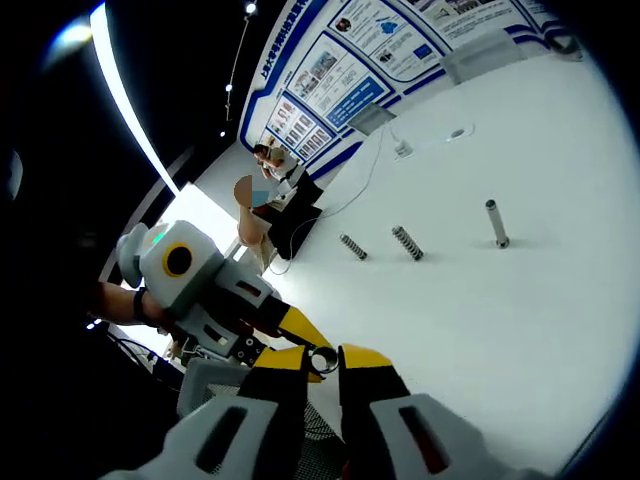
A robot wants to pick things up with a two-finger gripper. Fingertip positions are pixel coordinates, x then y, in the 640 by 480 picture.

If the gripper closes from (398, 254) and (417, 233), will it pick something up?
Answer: Yes

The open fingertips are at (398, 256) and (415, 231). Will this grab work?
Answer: Yes

